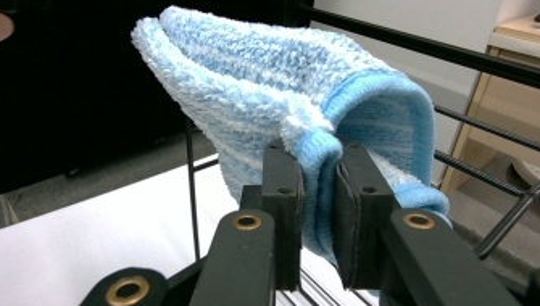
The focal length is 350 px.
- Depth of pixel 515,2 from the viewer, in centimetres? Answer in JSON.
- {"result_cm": 113.7}
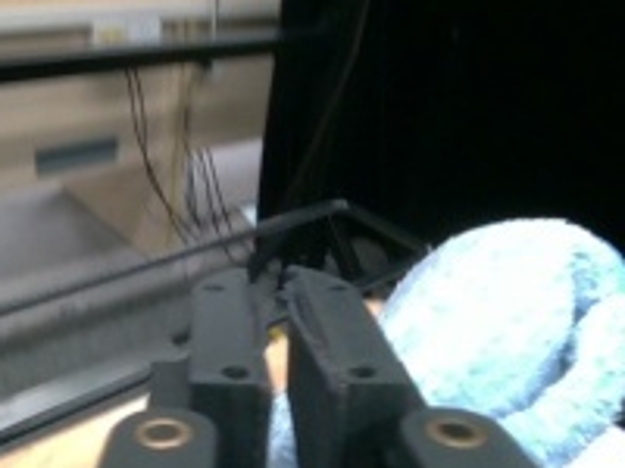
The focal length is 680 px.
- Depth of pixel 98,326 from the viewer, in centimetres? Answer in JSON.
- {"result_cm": 161.3}
